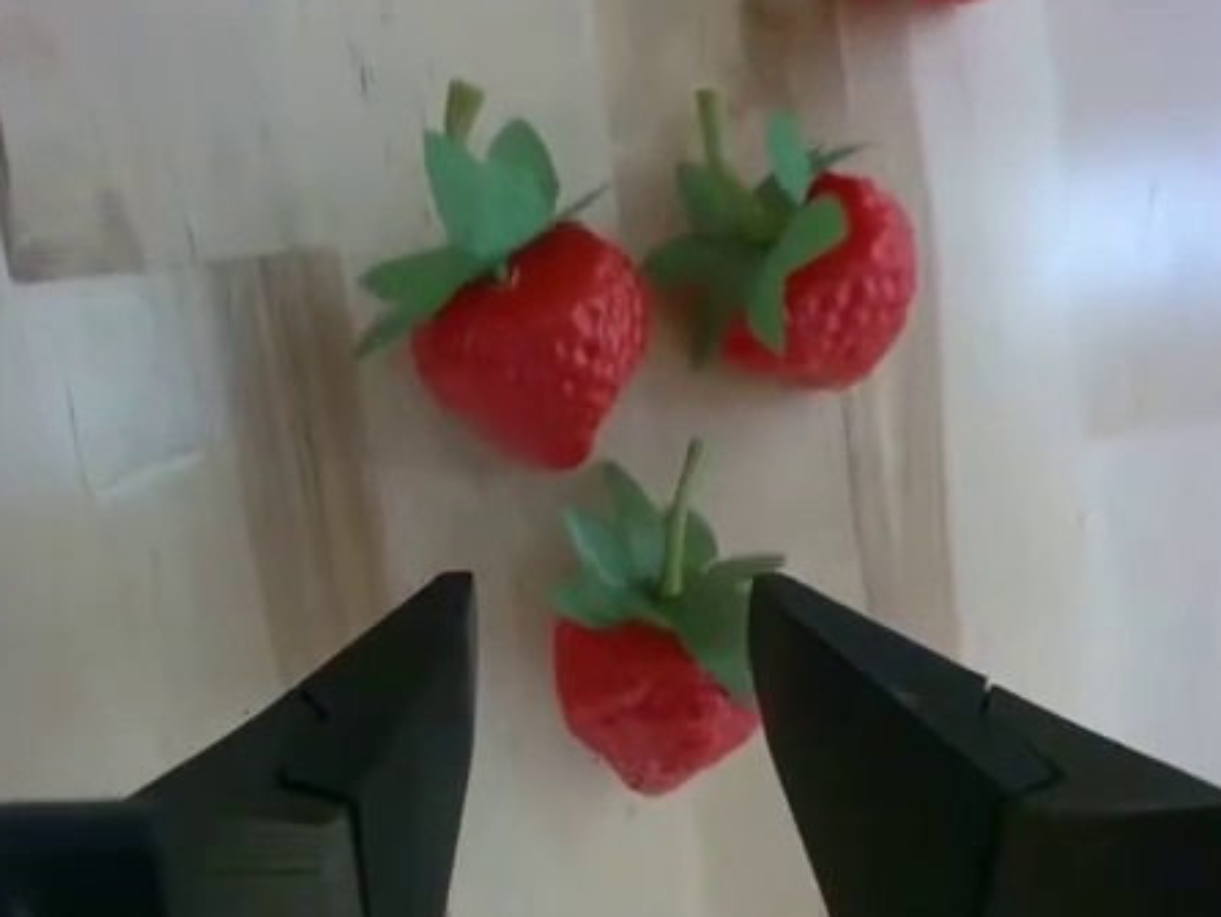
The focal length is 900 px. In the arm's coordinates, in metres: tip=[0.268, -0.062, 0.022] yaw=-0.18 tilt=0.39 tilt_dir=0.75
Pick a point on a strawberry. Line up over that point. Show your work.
Strawberry: at (636, 666)
Spot straight below the gripper: (586, 578)
Gap right in the image ≈ 0.006 m
Gap up in the image ≈ -0.012 m
Image right, in the arm's axes = (cos(yaw), sin(yaw)) = (cos(-0.18), sin(-0.18)) = (0.984, -0.179)
Image up, in the arm's axes = (-sin(yaw), cos(yaw)) = (0.179, 0.984)
Move = gap right × image right + gap up × image up = 0.006 × (0.984, -0.179) + (-0.012) × (0.179, 0.984) = (0.004, -0.013) m
Target = tip + move = (0.268, -0.062) + (0.004, -0.013) = (0.272, -0.075) m
Length of the move = √(0.004² + (-0.013)²) = 0.014 m
Lined up already (within 0.02 m)? 0.014 < 0.02, so yes
